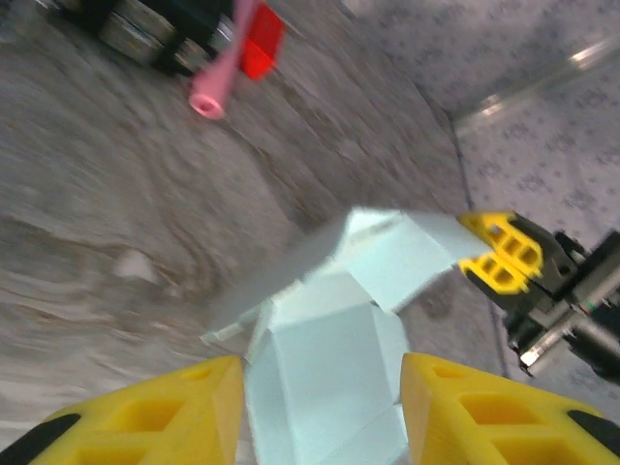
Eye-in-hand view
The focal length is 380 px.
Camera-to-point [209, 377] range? From the lens, point [209, 377] is about 77 mm away.
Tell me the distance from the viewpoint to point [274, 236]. Seen from the camera, point [274, 236] lies at a depth of 313 mm.
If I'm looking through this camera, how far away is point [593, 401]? In camera coordinates, point [593, 401] has a depth of 568 mm.
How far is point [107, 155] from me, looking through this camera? From the lens, point [107, 155] is about 228 mm away.
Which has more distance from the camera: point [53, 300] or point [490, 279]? Of the pair point [490, 279] and point [53, 300], the one farther out is point [490, 279].
